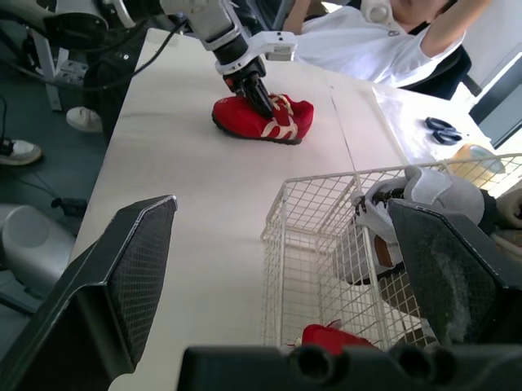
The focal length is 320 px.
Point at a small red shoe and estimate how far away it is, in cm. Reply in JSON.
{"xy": [234, 116], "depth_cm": 46.3}
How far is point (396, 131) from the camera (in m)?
0.623
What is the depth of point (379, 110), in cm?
66.3
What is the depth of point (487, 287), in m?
0.060
